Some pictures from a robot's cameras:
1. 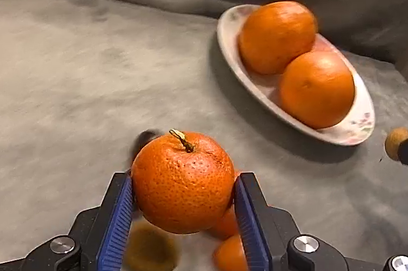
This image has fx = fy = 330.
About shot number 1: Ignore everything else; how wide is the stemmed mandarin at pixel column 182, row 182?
0.039 metres

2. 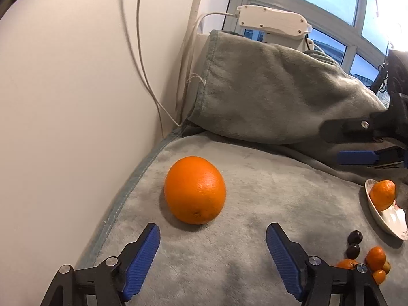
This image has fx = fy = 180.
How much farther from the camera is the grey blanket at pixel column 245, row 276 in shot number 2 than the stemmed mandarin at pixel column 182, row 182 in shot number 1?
0.038 metres

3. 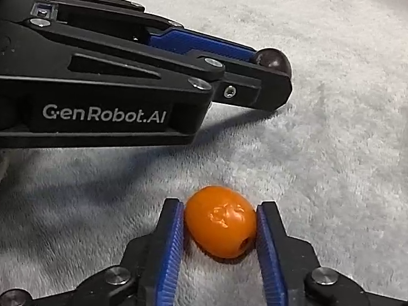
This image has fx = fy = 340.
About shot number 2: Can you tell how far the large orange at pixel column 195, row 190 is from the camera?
0.157 metres

